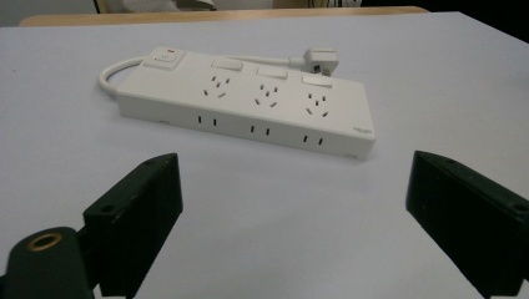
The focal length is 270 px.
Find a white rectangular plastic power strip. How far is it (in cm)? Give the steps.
Location: (217, 95)
Edge pixels: (126, 78), (372, 123)
Size in pixels = sqrt((372 - 126)**2 + (123 - 78)**2) = 250 px
Actual size ~ 21.2 cm
Distance = focal length * actual size / size in pixels = 270 * 21.2 / 250 = 22.9 cm
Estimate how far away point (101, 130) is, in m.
0.213
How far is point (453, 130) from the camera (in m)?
0.275
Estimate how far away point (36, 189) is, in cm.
17.0
